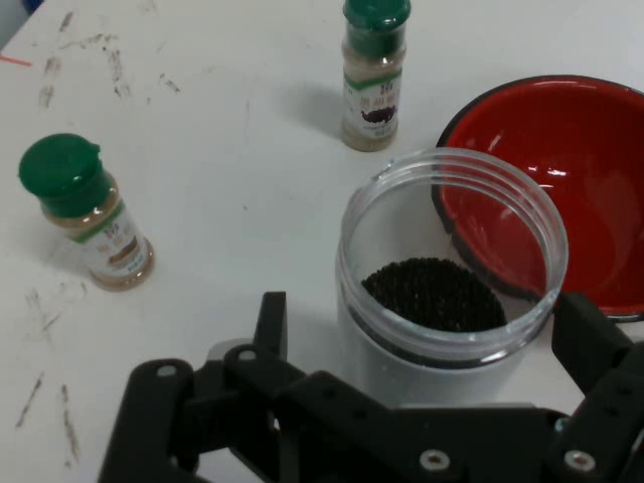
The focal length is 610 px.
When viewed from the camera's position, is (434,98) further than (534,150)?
Yes

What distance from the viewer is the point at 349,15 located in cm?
32.8

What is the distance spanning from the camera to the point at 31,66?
463 mm

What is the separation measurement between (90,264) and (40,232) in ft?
0.233

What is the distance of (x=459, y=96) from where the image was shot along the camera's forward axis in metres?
0.432

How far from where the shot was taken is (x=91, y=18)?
1.609ft

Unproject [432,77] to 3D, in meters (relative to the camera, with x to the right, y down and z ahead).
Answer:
(0.079, -0.118, 0.443)

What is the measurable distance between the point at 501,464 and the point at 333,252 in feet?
0.888

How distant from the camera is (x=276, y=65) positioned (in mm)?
455

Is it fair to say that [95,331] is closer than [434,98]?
Yes

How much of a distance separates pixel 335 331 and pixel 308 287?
3.2cm

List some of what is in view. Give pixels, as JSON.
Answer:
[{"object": "jar", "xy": [453, 273]}]

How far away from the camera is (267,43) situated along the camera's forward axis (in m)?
0.468

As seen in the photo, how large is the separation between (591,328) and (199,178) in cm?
29.4

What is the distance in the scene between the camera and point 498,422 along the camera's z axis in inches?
4.41

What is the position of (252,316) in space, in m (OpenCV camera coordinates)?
(-0.040, 0.043, 0.347)

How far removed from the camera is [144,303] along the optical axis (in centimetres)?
35.4

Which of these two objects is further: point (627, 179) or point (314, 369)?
point (627, 179)
